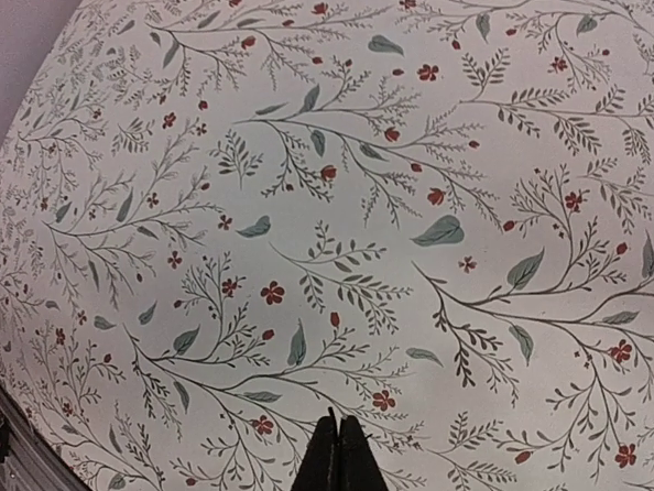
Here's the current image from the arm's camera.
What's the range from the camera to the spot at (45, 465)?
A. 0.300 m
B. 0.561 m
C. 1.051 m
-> A
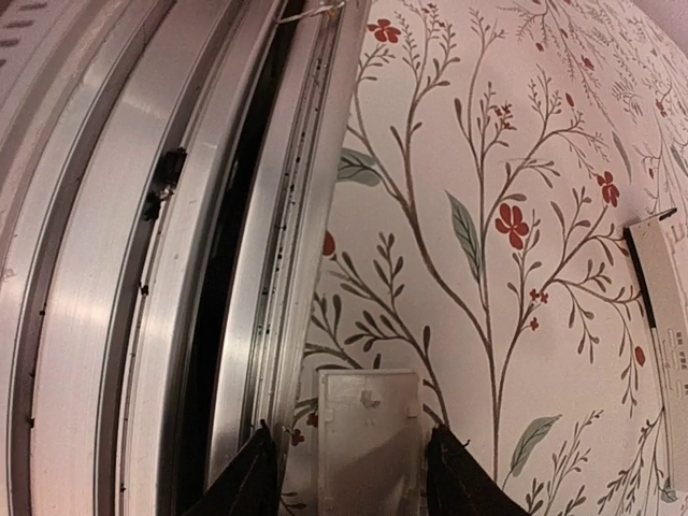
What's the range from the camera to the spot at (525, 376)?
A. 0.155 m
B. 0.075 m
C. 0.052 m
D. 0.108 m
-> D
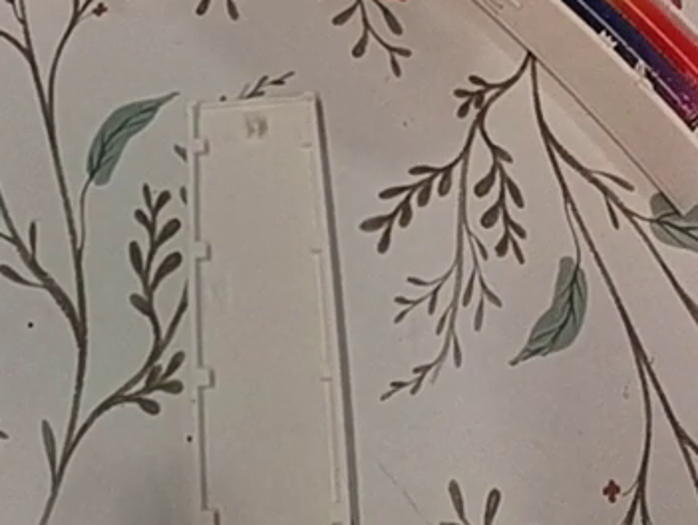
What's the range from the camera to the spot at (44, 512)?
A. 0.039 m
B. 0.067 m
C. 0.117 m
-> C
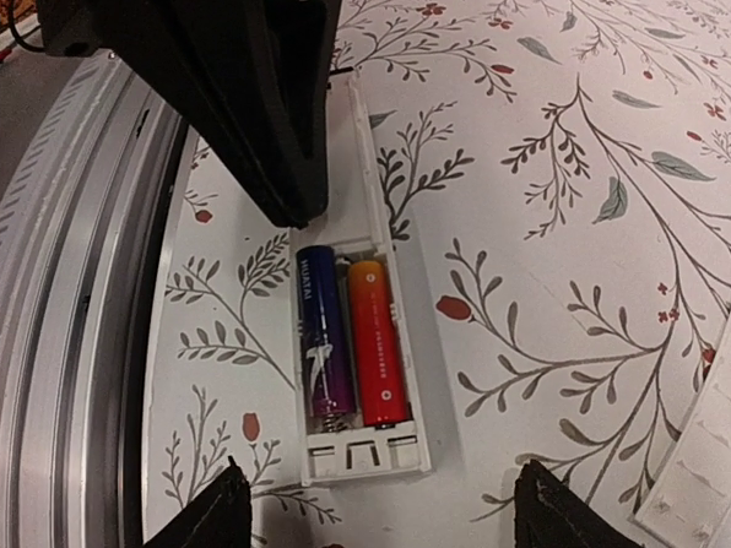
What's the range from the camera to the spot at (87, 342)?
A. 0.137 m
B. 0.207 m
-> A
